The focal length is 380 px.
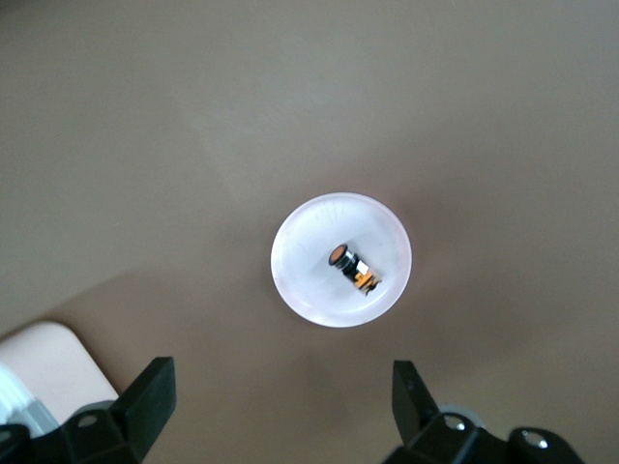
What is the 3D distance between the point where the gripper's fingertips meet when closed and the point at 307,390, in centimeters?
43.7

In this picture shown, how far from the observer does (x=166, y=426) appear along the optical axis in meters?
0.58

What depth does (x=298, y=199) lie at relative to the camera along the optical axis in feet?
1.64

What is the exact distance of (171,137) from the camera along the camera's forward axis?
48.4 centimetres

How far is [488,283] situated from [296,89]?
1.210 ft

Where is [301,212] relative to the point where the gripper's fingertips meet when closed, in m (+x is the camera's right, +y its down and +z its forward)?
(-0.003, -0.088, 0.328)

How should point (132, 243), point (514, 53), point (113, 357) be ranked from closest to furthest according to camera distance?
point (514, 53), point (132, 243), point (113, 357)

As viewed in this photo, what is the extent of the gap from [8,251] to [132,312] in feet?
0.63

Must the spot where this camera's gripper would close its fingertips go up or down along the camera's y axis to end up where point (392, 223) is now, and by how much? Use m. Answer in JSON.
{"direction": "up", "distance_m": 0.073}

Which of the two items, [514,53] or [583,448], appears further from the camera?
[583,448]

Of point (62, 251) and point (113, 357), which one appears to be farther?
point (113, 357)

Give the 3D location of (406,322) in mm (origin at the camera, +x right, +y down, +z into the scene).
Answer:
(135, 127, 535)

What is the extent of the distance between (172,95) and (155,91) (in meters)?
0.02

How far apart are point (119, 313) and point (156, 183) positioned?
0.20 m

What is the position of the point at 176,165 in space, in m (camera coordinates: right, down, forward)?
(-0.179, -0.090, 0.492)

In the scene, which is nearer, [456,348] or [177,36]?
[177,36]

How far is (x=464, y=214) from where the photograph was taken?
1.633 feet

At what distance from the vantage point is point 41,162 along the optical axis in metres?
0.49

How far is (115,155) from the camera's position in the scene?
490mm

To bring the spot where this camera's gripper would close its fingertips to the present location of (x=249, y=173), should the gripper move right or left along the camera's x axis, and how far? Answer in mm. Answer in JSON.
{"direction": "left", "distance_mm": 72}

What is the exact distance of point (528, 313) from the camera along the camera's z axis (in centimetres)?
52.7

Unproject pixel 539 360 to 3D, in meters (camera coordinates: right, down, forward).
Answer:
(0.332, 0.185, 0.543)

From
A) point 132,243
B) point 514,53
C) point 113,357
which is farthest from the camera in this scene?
point 113,357

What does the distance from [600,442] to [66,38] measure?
0.94 m

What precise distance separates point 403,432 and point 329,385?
0.46 metres

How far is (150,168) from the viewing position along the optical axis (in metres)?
0.49

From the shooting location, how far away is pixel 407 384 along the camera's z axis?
0.419 feet
